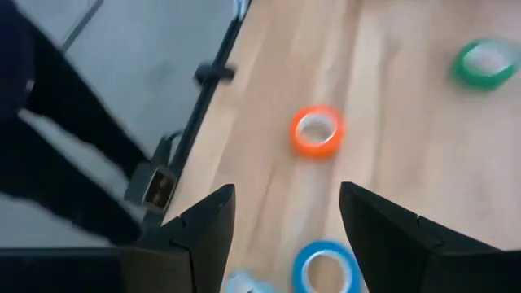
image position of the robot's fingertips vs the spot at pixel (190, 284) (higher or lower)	higher
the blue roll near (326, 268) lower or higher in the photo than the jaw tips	lower
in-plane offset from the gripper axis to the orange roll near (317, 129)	right: 5.5 centimeters; down: 3.3 centimeters
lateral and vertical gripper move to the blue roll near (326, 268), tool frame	right: 5.5 centimeters; down: 15.2 centimeters
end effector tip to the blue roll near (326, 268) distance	19.6 centimeters
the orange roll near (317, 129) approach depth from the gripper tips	20.6 centimeters
